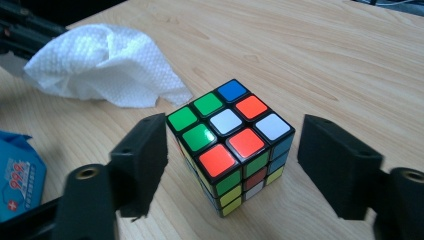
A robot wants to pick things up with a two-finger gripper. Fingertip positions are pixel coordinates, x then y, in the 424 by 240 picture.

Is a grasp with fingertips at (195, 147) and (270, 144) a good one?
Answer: No

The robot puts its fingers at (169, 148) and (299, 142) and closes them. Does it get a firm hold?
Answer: Yes

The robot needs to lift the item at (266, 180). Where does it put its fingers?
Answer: [[170, 148], [298, 148]]

